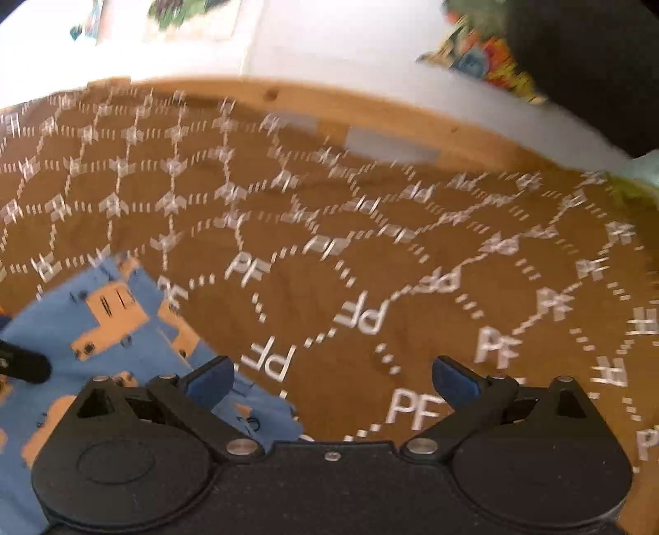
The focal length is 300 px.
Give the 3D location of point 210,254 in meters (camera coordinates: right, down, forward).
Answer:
(-0.105, -0.025, 0.247)

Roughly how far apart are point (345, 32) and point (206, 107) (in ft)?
0.874

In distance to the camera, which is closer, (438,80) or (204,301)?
(204,301)

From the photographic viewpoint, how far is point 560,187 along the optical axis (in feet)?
0.940

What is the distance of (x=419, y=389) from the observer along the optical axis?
18.1cm

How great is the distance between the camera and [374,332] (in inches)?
8.08

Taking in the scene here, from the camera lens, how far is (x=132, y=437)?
0.163ft

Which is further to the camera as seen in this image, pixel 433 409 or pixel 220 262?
pixel 220 262

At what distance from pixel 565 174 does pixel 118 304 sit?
1.578 ft

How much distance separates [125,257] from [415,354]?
10.22 inches

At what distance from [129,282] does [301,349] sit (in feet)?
0.473

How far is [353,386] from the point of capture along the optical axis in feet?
0.609

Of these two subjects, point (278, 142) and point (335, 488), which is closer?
point (335, 488)

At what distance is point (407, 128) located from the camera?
0.400 meters

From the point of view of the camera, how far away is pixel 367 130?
417 mm

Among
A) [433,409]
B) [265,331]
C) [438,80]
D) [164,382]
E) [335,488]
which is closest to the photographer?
[335,488]

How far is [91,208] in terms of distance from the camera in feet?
0.835

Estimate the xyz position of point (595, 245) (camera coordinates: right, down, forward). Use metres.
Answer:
(0.255, -0.038, 0.217)

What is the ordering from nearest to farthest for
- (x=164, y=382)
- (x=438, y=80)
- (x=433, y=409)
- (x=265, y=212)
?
(x=164, y=382), (x=433, y=409), (x=265, y=212), (x=438, y=80)

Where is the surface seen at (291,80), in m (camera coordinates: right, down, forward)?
(-0.074, -0.356, 0.447)

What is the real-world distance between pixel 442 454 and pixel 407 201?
0.319m

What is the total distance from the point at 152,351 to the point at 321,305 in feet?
0.393

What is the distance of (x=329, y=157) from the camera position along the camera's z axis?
0.407 meters
